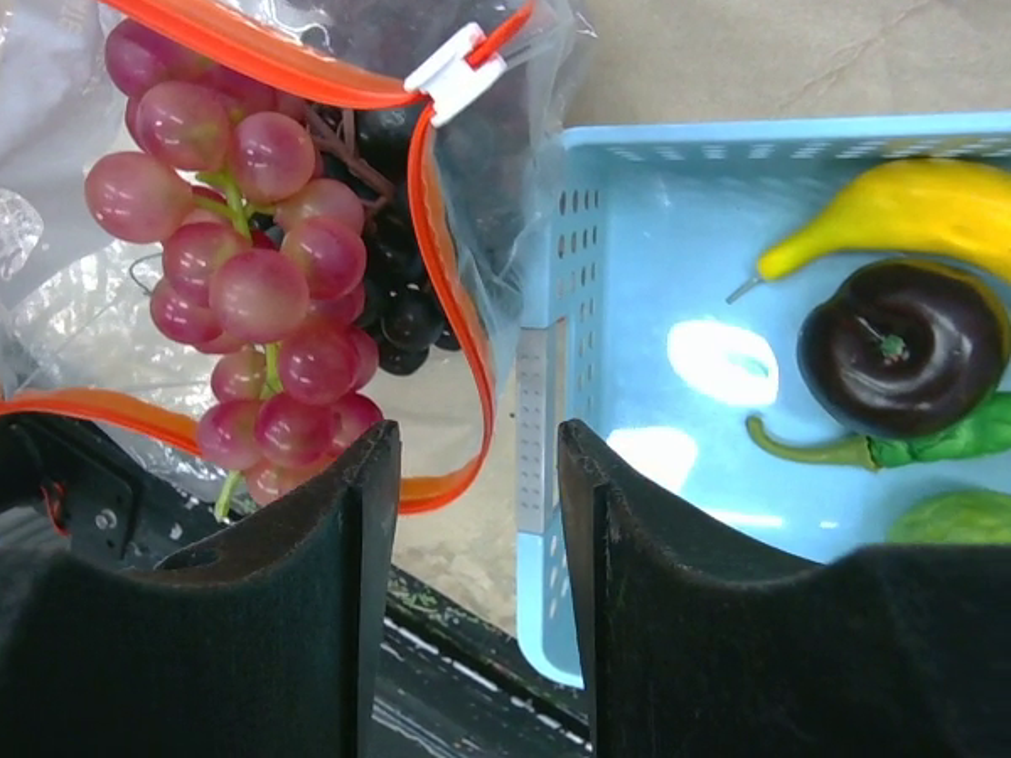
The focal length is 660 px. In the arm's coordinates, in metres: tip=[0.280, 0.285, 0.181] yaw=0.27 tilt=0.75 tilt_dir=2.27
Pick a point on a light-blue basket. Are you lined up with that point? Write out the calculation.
Light-blue basket: at (634, 344)
Where the gripper would land if it went straight down: (611, 320)
Offset right in the image ≈ 0.011 m
Offset up in the image ≈ -0.010 m
Image right, in the arm's axes = (cos(yaw), sin(yaw)) = (cos(0.27), sin(0.27)) = (0.964, 0.267)
Image up, in the arm's axes = (-sin(yaw), cos(yaw)) = (-0.267, 0.964)
Move = offset right * image right + offset up * image up = 0.011 * (0.964, 0.267) + (-0.010) * (-0.267, 0.964) = (0.013, -0.007) m
Goal = tip + move = (0.280, 0.285) + (0.013, -0.007) = (0.293, 0.278) m
Length of the move = sqrt(0.013^2 + (-0.007)^2) = 0.015 m
Lined up (within 0.02 m)? 0.015 < 0.02, so yes
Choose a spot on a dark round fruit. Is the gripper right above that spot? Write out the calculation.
Dark round fruit: at (413, 320)
Where the gripper would land if it went straight down: (611, 320)
Offset right in the image ≈ -0.029 m
Offset up in the image ≈ 0.019 m
Image right, in the arm's axes = (cos(yaw), sin(yaw)) = (cos(0.27), sin(0.27)) = (0.964, 0.267)
Image up, in the arm's axes = (-sin(yaw), cos(yaw)) = (-0.267, 0.964)
Move = offset right * image right + offset up * image up = -0.029 * (0.964, 0.267) + 0.019 * (-0.267, 0.964) = (-0.033, 0.011) m
Goal = tip + move = (0.280, 0.285) + (-0.033, 0.011) = (0.247, 0.296) m
Length of the move = sqrt((-0.033)^2 + 0.011^2) = 0.035 m
Lined up (within 0.02 m)? 0.035 >= 0.02, so no
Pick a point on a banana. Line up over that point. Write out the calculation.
Banana: at (930, 206)
Where the gripper would land if it went straight down: (611, 320)
Offset right in the image ≈ 0.111 m
Offset up in the image ≈ 0.050 m
Image right, in the arm's axes = (cos(yaw), sin(yaw)) = (cos(0.27), sin(0.27)) = (0.964, 0.267)
Image up, in the arm's axes = (-sin(yaw), cos(yaw)) = (-0.267, 0.964)
Move = offset right * image right + offset up * image up = 0.111 * (0.964, 0.267) + 0.050 * (-0.267, 0.964) = (0.094, 0.078) m
Goal = tip + move = (0.280, 0.285) + (0.094, 0.078) = (0.374, 0.363) m
Length of the move = sqrt(0.094^2 + 0.078^2) = 0.122 m
Already lined up (within 0.02 m)? 0.122 >= 0.02, so no
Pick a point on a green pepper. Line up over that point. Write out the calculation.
Green pepper: at (983, 433)
Where the gripper would land if it went straight down: (611, 320)
Offset right in the image ≈ 0.139 m
Offset up in the image ≈ -0.028 m
Image right, in the arm's axes = (cos(yaw), sin(yaw)) = (cos(0.27), sin(0.27)) = (0.964, 0.267)
Image up, in the arm's axes = (-sin(yaw), cos(yaw)) = (-0.267, 0.964)
Move = offset right * image right + offset up * image up = 0.139 * (0.964, 0.267) + (-0.028) * (-0.267, 0.964) = (0.141, 0.010) m
Goal = tip + move = (0.280, 0.285) + (0.141, 0.010) = (0.421, 0.295) m
Length of the move = sqrt(0.141^2 + 0.010^2) = 0.141 m
Already lined up (within 0.02 m)? 0.141 >= 0.02, so no
